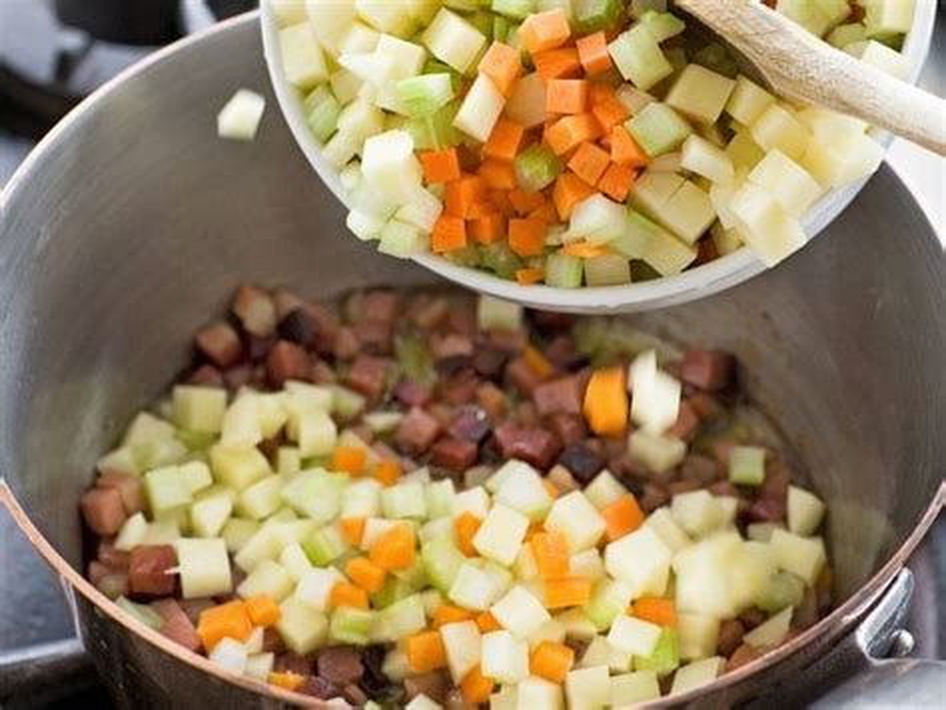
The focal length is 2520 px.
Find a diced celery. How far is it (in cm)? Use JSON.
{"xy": [659, 128], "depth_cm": 44.1}
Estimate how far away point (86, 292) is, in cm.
50.7
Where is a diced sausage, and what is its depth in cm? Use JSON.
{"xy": [527, 443], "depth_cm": 52.2}
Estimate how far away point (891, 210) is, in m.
0.48
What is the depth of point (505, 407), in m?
0.54
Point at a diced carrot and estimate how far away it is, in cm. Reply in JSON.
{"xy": [607, 401], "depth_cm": 52.1}
